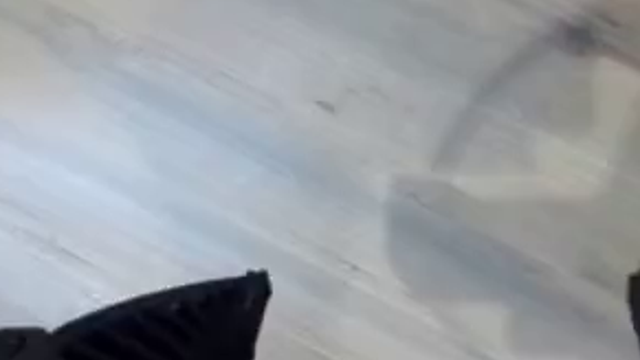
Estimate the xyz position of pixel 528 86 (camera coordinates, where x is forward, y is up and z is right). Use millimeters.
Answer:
(337, 40, 89)

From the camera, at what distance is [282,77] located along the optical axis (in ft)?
1.217

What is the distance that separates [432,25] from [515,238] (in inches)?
3.95

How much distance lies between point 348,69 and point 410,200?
2.55 inches

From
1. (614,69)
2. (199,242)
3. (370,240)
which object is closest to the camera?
(614,69)

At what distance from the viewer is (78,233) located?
1.378 feet

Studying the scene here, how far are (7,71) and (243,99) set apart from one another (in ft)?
0.390

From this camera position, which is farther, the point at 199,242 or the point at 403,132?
the point at 199,242

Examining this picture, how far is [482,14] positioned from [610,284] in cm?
13.1

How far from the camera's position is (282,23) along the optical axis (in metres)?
0.366

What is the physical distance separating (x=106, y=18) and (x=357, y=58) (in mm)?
120

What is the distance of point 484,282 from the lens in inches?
14.12

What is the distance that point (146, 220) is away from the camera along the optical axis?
1.334ft

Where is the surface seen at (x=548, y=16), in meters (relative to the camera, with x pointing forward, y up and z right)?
(0.329, 0.069, 0.095)

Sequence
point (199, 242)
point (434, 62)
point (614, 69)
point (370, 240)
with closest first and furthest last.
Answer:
point (614, 69), point (434, 62), point (370, 240), point (199, 242)

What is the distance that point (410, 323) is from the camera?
37.4cm

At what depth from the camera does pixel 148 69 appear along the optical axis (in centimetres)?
39.1

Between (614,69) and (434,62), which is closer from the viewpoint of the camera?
(614,69)

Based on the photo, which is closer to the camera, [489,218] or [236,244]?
[489,218]

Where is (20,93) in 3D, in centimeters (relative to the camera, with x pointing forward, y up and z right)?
(41.4, 4.1, -14.1)

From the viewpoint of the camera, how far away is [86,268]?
1.386 ft

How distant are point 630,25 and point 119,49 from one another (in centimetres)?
23.0

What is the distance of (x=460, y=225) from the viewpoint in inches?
14.08
